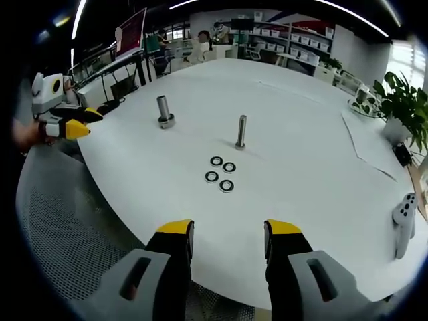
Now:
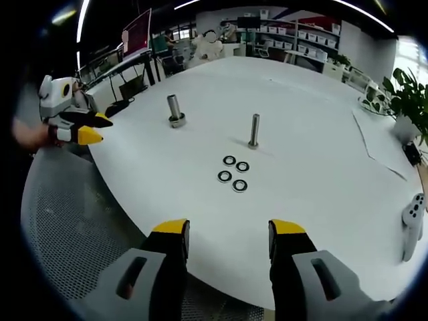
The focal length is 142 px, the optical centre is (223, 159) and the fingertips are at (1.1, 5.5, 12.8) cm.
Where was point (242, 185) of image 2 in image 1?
[228, 185]
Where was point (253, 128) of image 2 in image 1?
[240, 129]
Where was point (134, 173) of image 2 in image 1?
[124, 173]
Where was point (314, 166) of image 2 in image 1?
[302, 167]
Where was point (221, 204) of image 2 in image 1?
[208, 205]
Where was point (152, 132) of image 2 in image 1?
[142, 133]
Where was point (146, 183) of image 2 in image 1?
[136, 183]
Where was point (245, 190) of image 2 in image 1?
[232, 190]
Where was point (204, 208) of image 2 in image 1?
[193, 209]
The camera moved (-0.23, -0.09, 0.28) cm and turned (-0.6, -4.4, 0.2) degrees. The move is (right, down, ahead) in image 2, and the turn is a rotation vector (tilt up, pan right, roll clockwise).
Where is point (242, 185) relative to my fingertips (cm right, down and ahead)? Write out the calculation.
In image 1: (228, 185)
Lens distortion: small
Corrected for the turn = (228, 185) rotated by (0.6, 4.4, -0.2) degrees = (239, 184)
Parallax in x = 239 - 242 = -3 px, too small to triangulate
Depth ≈ 18.4 cm
Right of the camera = (x - centre x) · depth / focal length = (242 - 223) · 18.4 / 142 = 2.5 cm
Down from the camera = (y - centre y) · depth / focal length = (185 - 159) · 18.4 / 142 = 3.4 cm
Offset = (right, down, depth) - fingertips = (2.5, 3.4, 18.4) - (1.1, 5.5, 12.8) = (1.4, -2.1, 5.6) cm
Between the fingers? no
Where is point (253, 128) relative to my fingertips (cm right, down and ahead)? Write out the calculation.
In image 1: (240, 129)
Lens distortion: small
Corrected for the turn = (240, 129) rotated by (0.6, 4.4, -0.2) degrees = (251, 127)
Parallax in x = 251 - 253 = -2 px, too small to triangulate
Depth ≈ 19.9 cm
Right of the camera ≈ 4.3 cm
Down from the camera ≈ -4.6 cm
Offset = (right, down, depth) - fingertips = (4.3, -4.6, 19.9) - (1.1, 5.5, 12.8) = (3.2, -10.1, 7.1) cm
Between the fingers? no
